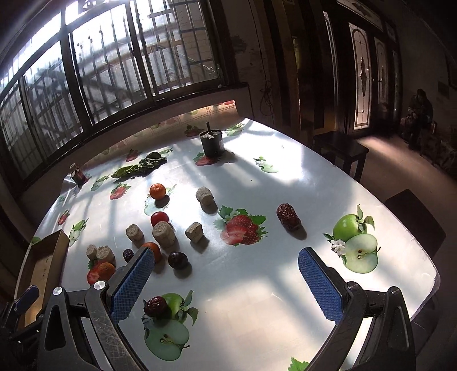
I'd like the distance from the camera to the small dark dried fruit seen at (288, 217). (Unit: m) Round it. 0.23m.
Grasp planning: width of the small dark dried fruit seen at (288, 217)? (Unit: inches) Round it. 1in or so.
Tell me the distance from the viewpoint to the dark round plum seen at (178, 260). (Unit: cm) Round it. About 21cm.
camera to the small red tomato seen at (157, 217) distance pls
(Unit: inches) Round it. Maybe 11in.
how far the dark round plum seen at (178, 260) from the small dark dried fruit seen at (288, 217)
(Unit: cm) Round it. It comes to 16cm.
